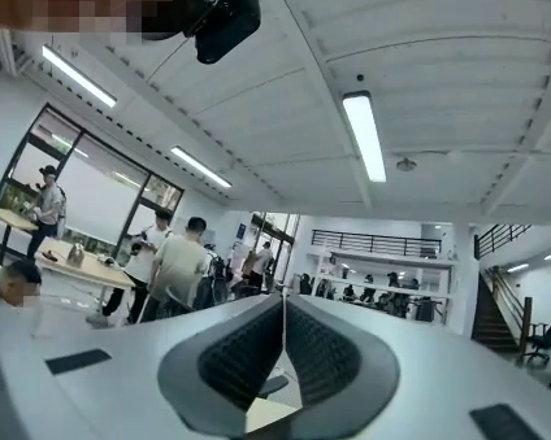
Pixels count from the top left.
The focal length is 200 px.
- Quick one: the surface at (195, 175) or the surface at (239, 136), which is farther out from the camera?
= surface at (195, 175)
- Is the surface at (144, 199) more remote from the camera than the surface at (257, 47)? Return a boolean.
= true
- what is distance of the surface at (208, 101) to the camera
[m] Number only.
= 2.06
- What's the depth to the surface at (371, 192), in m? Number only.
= 3.10
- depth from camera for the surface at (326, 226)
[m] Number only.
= 7.37
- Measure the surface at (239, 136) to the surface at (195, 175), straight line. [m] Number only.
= 2.56
